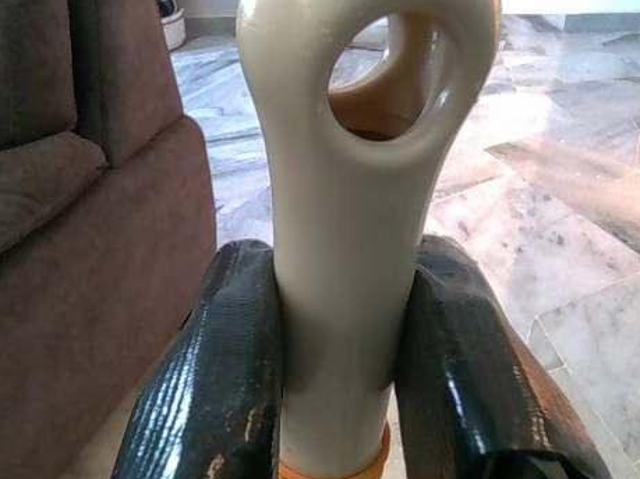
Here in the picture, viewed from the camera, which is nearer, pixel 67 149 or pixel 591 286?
pixel 67 149

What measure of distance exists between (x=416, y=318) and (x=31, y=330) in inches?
28.63

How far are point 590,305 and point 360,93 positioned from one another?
3.924ft

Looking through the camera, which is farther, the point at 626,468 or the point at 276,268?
the point at 626,468

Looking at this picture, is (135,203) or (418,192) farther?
(135,203)

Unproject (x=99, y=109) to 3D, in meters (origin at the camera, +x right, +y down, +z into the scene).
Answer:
(-0.319, -0.189, 0.810)

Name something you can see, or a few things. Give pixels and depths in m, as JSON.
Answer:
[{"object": "wooden handle", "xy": [366, 188], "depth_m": 0.067}]

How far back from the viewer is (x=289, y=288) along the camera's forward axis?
79 mm

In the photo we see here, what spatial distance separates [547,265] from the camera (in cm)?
124.2

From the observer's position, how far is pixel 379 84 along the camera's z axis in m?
0.068

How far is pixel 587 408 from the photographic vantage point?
3.109 ft

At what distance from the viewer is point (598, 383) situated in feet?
3.236

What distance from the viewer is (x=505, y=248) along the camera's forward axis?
1304 mm

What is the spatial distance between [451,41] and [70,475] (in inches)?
41.86

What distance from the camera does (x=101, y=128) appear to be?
813 millimetres

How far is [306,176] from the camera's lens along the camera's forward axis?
67 millimetres

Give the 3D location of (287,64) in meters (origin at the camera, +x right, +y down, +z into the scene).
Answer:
(-0.003, -0.019, 0.061)

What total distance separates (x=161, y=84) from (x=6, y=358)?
18.20 inches
